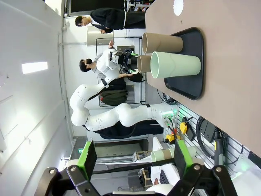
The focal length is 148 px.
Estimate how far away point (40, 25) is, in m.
2.744
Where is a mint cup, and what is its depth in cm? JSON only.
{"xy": [175, 65], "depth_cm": 43.3}
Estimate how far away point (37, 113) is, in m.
2.778
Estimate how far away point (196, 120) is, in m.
0.754
